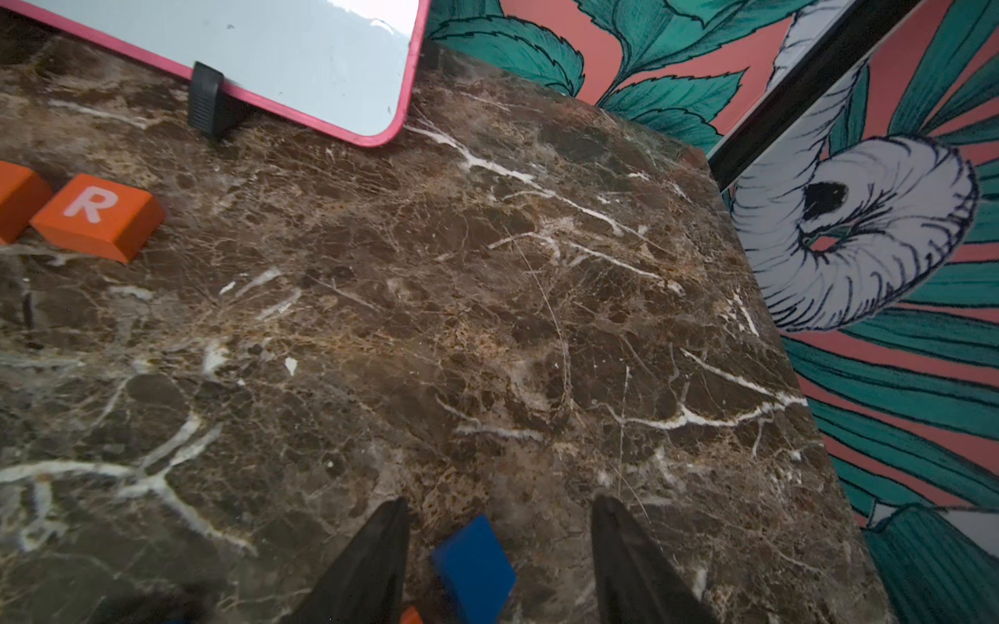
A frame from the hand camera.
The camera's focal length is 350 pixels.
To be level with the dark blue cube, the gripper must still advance 2.7 cm.
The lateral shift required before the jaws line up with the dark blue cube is 0.9 cm left.
